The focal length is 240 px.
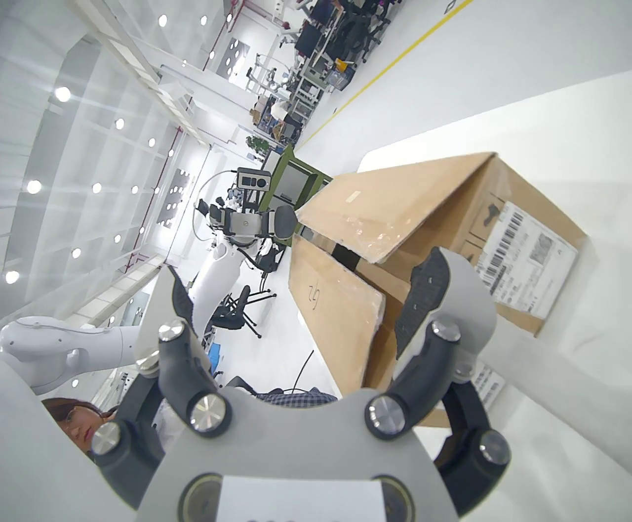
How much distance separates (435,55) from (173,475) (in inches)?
102.07

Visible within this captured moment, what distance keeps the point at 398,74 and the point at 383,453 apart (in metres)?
2.972

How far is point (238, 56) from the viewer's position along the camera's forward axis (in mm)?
5225

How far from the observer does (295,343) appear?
6.499 feet

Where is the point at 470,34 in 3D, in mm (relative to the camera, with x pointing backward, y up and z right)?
(-1466, 1468, 1106)

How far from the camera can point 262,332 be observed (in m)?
2.776

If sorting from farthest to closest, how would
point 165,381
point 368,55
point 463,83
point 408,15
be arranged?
point 368,55, point 408,15, point 463,83, point 165,381

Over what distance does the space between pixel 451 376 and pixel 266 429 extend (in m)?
0.052

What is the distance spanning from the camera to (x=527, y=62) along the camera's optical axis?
100.4 cm

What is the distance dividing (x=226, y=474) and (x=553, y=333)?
0.299 m

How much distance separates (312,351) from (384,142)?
1.801 meters

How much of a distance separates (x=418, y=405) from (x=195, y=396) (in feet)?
0.197

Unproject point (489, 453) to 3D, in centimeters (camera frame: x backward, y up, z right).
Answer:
(-5.5, -5.3, 4.7)

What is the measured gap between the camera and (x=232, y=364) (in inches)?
132.81

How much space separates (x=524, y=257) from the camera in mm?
189

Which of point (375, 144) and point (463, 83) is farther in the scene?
point (375, 144)

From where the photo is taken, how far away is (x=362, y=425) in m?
0.057

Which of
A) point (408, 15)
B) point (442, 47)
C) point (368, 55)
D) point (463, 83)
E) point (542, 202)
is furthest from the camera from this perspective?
point (368, 55)

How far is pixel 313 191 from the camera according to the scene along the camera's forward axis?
5.890ft

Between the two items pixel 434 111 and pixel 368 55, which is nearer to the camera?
pixel 434 111

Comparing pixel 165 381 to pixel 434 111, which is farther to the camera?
pixel 434 111

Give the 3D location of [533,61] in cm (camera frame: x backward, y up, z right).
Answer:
(-97.0, 88.1, 105.3)

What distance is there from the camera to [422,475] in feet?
0.154
